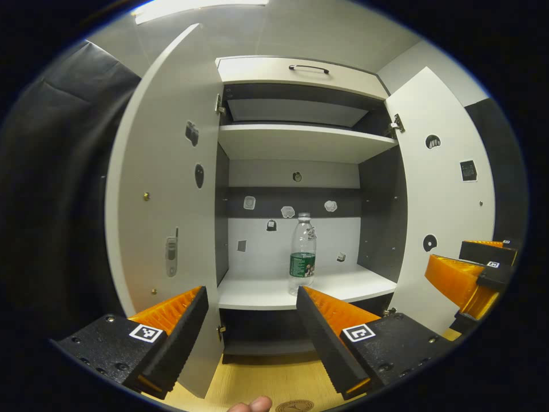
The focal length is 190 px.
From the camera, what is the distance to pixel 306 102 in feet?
1.59

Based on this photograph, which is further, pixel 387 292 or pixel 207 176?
pixel 387 292

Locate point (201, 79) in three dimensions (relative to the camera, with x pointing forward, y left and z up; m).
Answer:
(0.215, 0.111, 0.239)

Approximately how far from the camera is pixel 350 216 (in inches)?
25.45

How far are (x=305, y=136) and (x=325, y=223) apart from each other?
35.4 centimetres

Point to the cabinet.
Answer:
[299, 71]

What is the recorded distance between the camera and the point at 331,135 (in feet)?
1.34

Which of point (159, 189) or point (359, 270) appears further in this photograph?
point (359, 270)

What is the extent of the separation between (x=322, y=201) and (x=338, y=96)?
1.332 ft

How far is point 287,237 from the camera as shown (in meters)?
0.62

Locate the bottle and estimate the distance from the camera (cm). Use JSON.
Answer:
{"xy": [302, 252], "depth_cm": 39.6}

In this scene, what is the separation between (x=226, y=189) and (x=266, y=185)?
0.447ft

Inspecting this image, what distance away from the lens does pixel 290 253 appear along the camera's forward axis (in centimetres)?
62.0

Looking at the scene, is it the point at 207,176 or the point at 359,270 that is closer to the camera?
the point at 207,176

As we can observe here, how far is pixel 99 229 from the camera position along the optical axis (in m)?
0.40

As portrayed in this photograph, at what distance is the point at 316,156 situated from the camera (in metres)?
0.59

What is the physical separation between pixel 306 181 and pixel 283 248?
0.906 ft

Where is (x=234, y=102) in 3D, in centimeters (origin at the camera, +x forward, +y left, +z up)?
(47.6, 11.5, 37.0)

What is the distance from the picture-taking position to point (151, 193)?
0.13 metres
